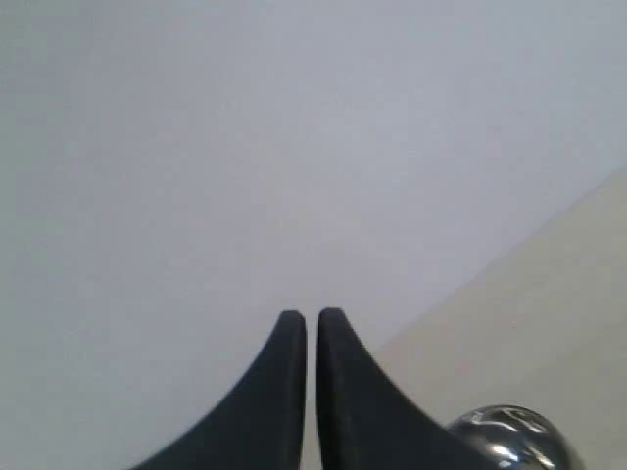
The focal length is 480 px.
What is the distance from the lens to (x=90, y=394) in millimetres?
787

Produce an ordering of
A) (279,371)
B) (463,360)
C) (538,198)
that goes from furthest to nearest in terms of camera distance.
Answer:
(538,198) > (463,360) > (279,371)

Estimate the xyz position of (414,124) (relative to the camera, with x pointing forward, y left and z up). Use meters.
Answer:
(0.623, -0.132, 0.117)

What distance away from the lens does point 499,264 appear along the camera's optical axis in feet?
2.174

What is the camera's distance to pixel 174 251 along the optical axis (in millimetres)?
698

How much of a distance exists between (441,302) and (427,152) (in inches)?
8.67

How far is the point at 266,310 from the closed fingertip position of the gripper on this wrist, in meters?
0.616

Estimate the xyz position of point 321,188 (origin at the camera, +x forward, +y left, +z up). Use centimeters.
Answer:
(65.6, -1.3, 3.7)

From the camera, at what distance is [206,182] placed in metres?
0.661

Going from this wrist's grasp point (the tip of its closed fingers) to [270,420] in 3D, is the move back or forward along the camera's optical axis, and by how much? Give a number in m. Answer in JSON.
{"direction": "back", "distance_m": 0.050}

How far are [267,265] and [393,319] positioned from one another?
20.1cm

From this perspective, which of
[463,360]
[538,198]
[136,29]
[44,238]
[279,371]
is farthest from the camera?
[44,238]

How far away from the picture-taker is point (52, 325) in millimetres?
750

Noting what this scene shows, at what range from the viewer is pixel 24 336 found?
757 millimetres

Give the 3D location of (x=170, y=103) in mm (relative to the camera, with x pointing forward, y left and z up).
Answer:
(623, 181, 144)

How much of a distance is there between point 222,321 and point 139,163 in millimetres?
263

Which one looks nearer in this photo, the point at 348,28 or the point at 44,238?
the point at 348,28

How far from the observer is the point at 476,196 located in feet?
2.124

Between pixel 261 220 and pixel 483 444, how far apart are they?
0.410m

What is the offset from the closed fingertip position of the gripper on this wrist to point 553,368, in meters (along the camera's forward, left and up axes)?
(0.323, -0.220, -0.108)

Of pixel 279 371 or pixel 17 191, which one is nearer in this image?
pixel 279 371

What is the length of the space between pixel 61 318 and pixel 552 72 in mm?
768

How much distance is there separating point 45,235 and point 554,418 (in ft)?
2.184

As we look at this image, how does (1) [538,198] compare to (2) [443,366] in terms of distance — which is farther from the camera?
(1) [538,198]

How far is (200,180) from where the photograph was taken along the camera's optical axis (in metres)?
0.660

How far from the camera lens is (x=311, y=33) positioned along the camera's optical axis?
1.940ft

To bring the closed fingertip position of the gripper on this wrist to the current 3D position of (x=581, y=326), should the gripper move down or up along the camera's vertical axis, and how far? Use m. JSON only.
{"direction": "down", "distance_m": 0.073}
